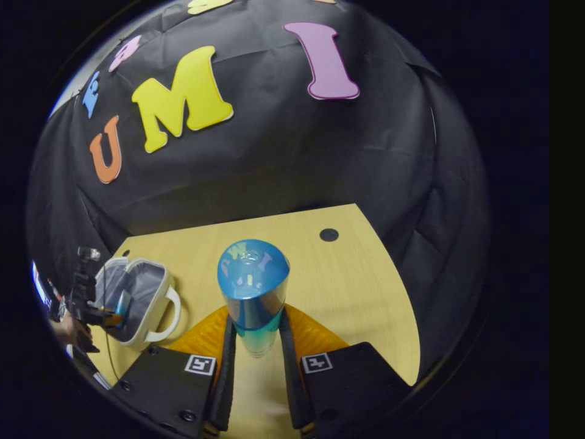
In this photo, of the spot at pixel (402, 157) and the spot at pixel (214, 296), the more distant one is the spot at pixel (402, 157).
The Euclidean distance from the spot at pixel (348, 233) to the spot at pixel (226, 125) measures 19.5 inches.
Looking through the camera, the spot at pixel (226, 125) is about 18.4 inches away.
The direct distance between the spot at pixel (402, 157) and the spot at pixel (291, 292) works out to 24.3 inches.
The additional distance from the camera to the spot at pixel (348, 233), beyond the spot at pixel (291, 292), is 5.8 inches.
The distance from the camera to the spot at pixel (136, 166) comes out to 20.5 inches.
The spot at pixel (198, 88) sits 15.3 inches from the camera.
